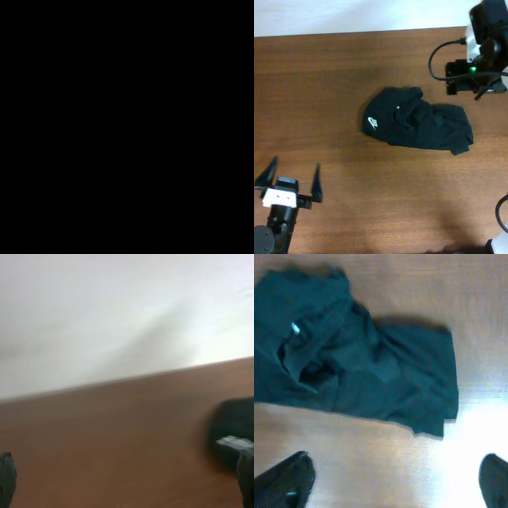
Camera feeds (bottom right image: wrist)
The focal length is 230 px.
Compared with the fingertips, the T-shirt at pixel (349, 360) sits off to the side by 6 cm left.
The camera is separated from the T-shirt at pixel (349, 360) by 30 cm.
